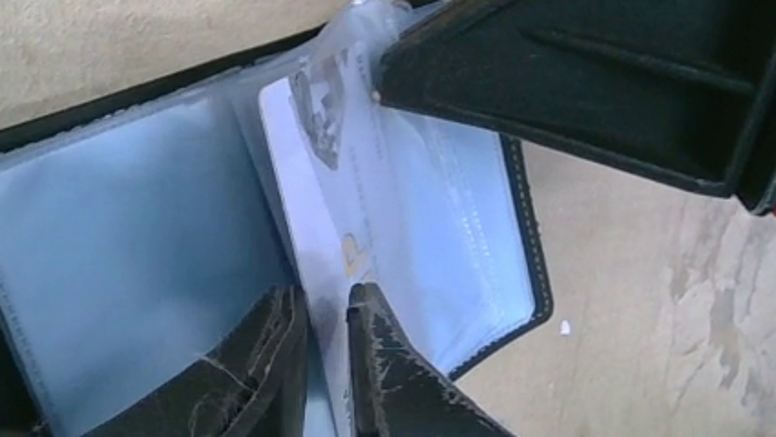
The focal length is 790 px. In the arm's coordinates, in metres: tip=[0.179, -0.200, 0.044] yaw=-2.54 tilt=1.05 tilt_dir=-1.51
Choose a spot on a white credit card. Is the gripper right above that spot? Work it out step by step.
White credit card: at (336, 185)
Going straight down, the gripper lands at: (224, 283)
Gap right in the picture ≈ 0.013 m
Gap up in the picture ≈ 0.023 m
Picture right, in the arm's axes = (cos(yaw), sin(yaw)) = (cos(-2.54), sin(-2.54)) = (-0.824, -0.566)
Picture up, in the arm's axes = (-sin(yaw), cos(yaw)) = (0.566, -0.824)
Move = gap right × picture right + gap up × picture up = 0.013 × (-0.824, -0.566) + 0.023 × (0.566, -0.824) = (0.002, -0.026) m
Target = tip + move = (0.179, -0.200) + (0.002, -0.026) = (0.181, -0.226) m
Distance to move = √(0.002² + (-0.026)²) = 0.026 m
Lined up (within 0.02 m)? 0.026 ≥ 0.02, so no
